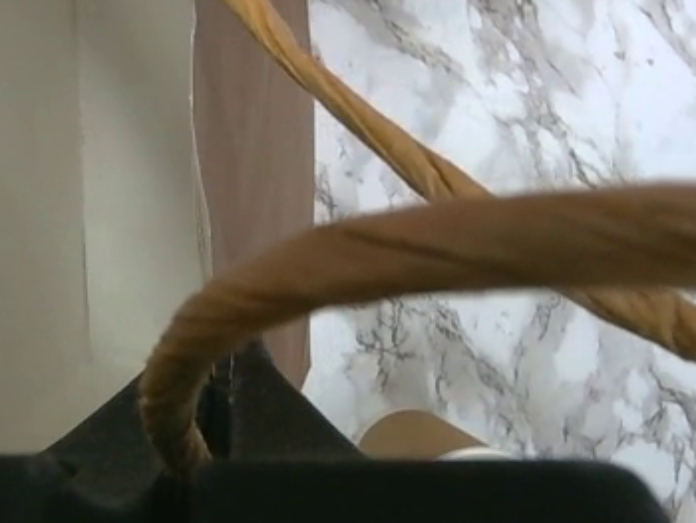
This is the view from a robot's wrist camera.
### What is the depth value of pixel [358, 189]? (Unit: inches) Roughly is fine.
17 in

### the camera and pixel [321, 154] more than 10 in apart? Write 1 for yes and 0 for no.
1

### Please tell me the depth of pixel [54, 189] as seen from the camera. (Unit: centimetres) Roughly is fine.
39 cm

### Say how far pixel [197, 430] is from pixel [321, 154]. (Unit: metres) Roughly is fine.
0.35 m

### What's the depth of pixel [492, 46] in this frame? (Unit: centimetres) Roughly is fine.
45 cm

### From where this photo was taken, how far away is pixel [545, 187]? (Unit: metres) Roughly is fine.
0.48 m

